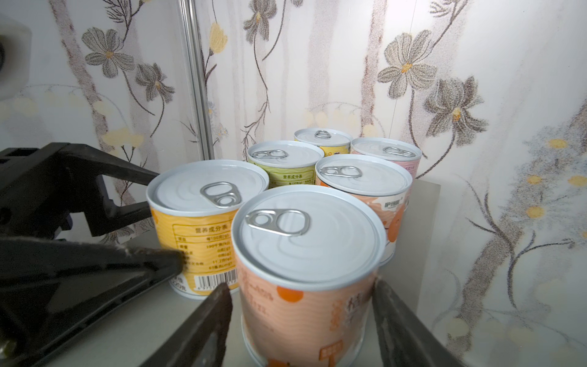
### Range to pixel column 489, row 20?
29.1 centimetres.

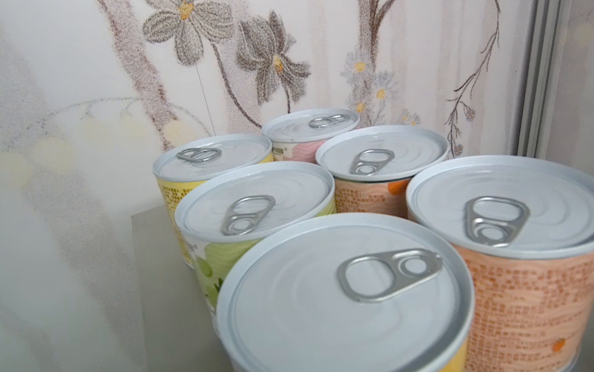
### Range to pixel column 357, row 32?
46.8 centimetres.

